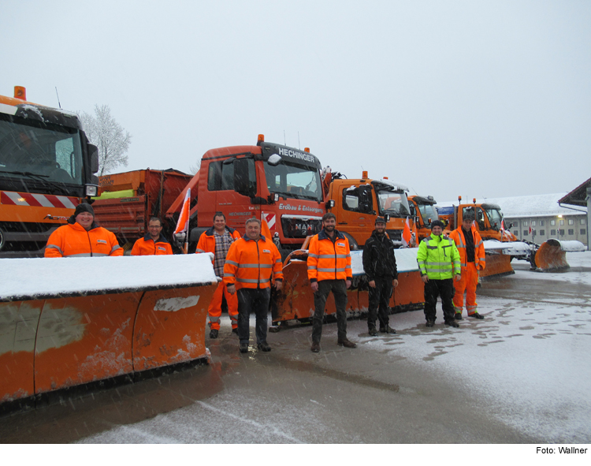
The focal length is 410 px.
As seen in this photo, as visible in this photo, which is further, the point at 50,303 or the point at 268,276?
the point at 268,276

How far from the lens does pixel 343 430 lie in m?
2.79

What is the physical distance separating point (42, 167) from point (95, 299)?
3154 mm

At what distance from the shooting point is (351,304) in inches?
264

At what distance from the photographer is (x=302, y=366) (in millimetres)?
4320

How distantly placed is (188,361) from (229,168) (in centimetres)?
436

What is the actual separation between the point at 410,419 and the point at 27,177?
212 inches

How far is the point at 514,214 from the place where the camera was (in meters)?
61.8

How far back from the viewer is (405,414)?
10.0 ft

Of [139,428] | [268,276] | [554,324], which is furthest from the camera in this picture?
[554,324]

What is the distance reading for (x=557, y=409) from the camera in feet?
10.1

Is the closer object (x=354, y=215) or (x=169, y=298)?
(x=169, y=298)

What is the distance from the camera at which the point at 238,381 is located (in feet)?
12.6

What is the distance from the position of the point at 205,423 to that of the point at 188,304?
4.49ft

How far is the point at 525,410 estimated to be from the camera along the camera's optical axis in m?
3.08

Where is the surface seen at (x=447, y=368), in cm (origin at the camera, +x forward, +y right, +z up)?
(412, 153, -136)

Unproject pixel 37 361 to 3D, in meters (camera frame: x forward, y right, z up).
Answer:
(3.21, -2.01, -1.00)

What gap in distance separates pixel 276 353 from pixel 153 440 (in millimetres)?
2248

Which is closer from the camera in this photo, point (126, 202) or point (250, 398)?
point (250, 398)

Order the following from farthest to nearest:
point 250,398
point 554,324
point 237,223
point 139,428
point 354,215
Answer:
point 354,215 → point 237,223 → point 554,324 → point 250,398 → point 139,428

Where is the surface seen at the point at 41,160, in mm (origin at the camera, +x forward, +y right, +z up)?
(5613, -3469, 989)

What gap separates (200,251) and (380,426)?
3.75 m

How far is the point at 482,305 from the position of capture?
26.1ft
